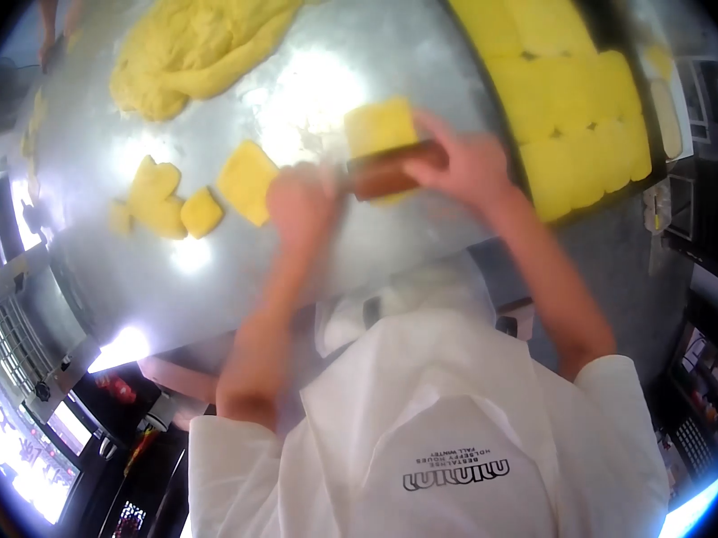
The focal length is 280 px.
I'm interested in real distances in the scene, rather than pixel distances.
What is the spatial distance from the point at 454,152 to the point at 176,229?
0.48m

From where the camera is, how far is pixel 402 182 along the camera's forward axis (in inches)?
12.69

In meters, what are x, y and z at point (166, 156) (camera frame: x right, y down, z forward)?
(-0.342, -0.196, 0.371)

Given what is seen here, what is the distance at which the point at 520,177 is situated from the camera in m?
0.34

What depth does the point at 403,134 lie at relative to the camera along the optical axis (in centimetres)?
35.0

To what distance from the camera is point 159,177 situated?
38.2 cm

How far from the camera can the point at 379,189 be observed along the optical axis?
1.101 ft

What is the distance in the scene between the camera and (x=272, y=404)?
30.8 centimetres

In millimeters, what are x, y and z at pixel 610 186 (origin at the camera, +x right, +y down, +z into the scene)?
(466, -150, 333)

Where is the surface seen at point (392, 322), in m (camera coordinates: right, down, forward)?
(0.037, 0.060, 0.305)

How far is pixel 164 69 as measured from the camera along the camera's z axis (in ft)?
0.85

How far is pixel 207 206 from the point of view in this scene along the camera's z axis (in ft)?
1.25

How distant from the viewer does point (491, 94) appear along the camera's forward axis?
30.6cm
